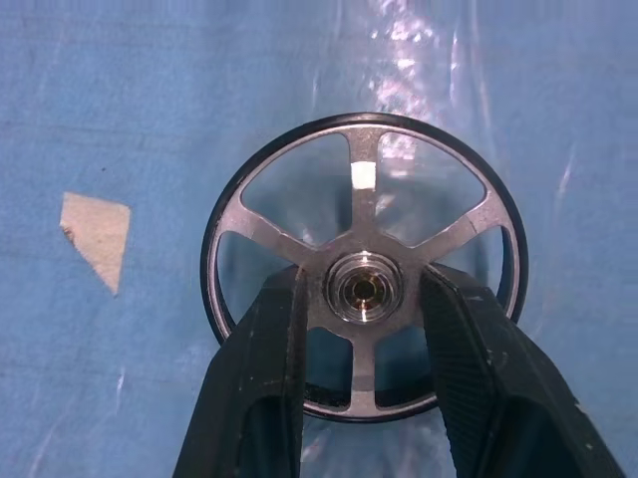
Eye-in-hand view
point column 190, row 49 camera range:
0.14 metres
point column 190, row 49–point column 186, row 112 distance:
0.02 metres
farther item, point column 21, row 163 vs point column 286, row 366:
point column 21, row 163
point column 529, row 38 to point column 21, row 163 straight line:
0.18 metres
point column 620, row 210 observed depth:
0.13 metres
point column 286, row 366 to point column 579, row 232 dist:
0.11 metres
